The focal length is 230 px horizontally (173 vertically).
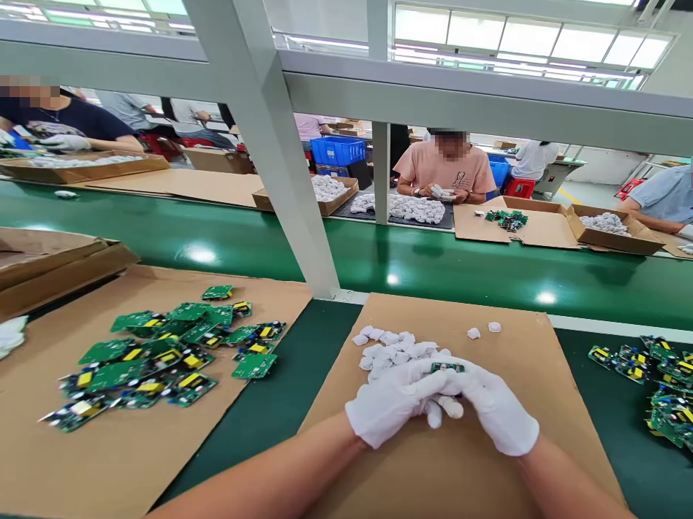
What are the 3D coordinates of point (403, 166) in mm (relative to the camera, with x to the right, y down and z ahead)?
(282, -634, 1156)

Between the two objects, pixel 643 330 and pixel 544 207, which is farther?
pixel 544 207

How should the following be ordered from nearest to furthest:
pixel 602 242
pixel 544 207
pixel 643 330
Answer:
pixel 643 330, pixel 602 242, pixel 544 207

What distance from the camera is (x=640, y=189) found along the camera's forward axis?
0.666 metres

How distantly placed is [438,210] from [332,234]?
427 mm

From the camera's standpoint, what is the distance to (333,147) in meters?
3.133

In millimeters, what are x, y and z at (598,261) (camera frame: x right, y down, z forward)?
(879, 5, 568)

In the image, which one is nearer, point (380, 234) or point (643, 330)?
point (643, 330)

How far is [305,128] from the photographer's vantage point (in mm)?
3126

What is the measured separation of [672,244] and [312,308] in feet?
4.246

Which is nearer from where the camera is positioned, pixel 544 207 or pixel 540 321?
pixel 540 321

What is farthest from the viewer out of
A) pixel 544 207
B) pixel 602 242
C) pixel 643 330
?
pixel 544 207

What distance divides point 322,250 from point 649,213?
1532mm

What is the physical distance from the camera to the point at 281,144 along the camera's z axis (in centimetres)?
27.6

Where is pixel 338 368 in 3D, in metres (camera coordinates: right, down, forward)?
(-0.010, 0.219, 0.368)

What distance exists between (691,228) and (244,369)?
1576 millimetres

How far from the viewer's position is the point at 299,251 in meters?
0.399

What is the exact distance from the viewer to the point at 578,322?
33.3cm

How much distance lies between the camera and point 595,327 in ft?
1.028

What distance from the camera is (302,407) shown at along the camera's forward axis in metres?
0.334

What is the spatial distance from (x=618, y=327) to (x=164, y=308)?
0.951 m

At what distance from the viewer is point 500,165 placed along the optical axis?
2.330 meters

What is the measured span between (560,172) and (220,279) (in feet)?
14.690
